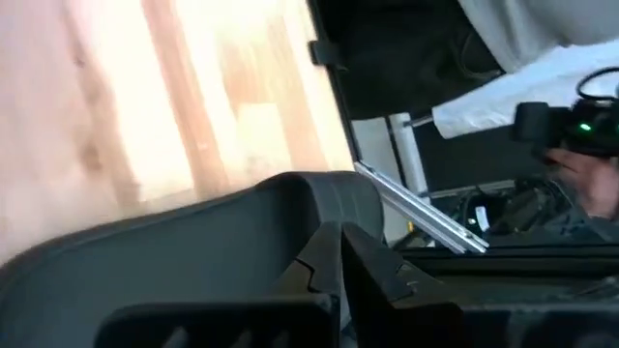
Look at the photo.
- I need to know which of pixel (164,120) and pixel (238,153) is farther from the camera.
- pixel (238,153)
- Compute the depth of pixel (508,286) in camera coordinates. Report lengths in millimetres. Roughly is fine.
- 257 millimeters
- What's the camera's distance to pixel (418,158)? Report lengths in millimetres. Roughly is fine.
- 2249 millimeters
